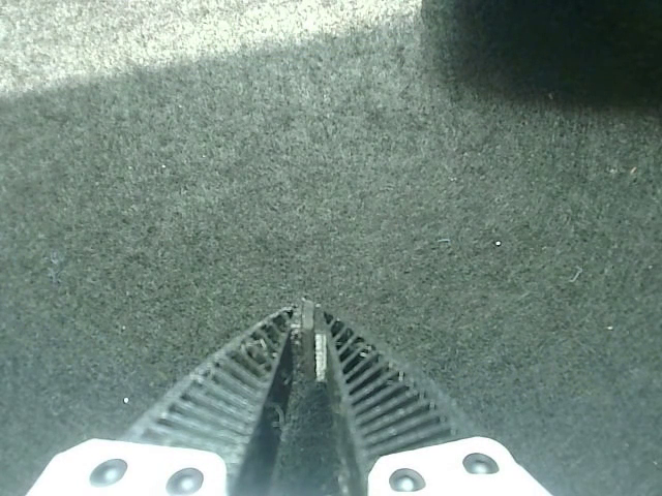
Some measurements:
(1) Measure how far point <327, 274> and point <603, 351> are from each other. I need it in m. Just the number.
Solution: 0.081
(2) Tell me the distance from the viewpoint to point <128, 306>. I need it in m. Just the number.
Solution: 0.145
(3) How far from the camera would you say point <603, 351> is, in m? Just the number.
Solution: 0.131
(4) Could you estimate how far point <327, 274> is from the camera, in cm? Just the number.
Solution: 14.1
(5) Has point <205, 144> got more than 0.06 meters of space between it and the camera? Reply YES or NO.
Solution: YES
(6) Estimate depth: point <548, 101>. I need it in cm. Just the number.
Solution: 14.0
